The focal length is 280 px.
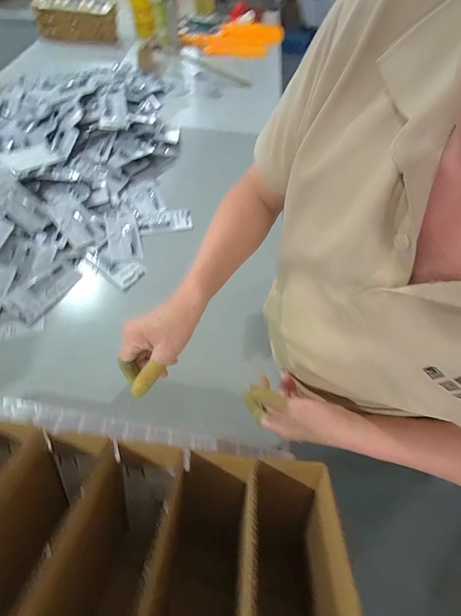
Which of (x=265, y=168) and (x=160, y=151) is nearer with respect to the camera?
(x=265, y=168)

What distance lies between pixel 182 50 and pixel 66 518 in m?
1.614

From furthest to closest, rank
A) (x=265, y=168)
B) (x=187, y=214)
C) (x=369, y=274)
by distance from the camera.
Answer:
(x=187, y=214), (x=265, y=168), (x=369, y=274)

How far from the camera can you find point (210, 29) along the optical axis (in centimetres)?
135.6

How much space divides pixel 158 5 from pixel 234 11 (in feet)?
1.375

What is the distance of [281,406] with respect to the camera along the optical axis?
35.7cm

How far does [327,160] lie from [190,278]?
0.207m

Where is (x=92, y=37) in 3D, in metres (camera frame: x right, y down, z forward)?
(-0.605, -1.185, 1.230)

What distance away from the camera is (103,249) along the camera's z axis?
2.274ft

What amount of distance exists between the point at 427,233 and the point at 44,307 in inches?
26.83

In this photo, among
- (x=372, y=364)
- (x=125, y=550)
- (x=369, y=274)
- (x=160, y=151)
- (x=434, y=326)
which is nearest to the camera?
(x=434, y=326)

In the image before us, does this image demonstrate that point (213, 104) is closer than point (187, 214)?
No

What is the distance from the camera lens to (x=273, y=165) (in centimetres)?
32.9

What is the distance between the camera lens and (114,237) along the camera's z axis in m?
0.709

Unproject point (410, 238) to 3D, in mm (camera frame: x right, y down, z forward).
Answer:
(122, -47, 190)

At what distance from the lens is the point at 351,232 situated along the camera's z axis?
0.233 meters

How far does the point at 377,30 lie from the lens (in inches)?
7.22

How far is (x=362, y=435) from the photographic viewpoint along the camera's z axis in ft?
1.106

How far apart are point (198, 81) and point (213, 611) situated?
59.41 inches

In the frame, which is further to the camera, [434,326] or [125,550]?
[125,550]

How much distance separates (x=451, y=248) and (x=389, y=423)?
25.1 centimetres

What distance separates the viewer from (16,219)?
64.7 cm

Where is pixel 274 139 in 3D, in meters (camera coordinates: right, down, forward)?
(0.049, -0.185, 0.309)
